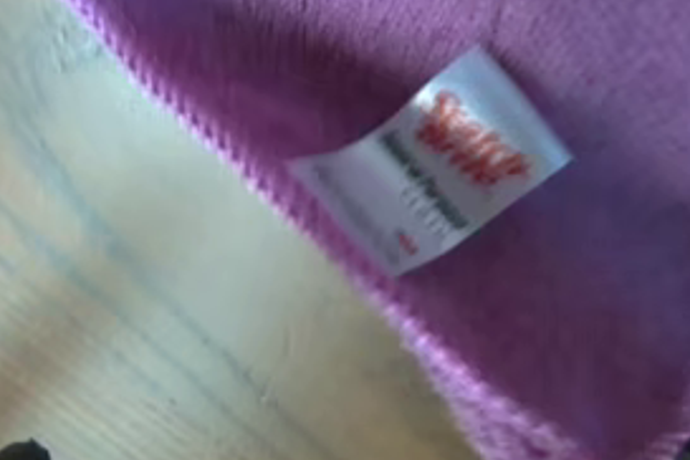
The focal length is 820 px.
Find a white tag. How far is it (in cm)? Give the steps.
Position in the image: (418, 183)
Endpoints: (342, 224), (527, 101)
Size in pixels = sqrt((527 - 342)^2 + (224 - 101)^2) = 222 px
Actual size ≈ 3.1 cm
Depth = focal length * actual size / size in pixels = 820 * 3.1 / 222 = 11.5 cm
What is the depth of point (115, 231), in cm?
16.3
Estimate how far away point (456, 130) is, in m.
0.115
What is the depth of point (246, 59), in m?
0.121
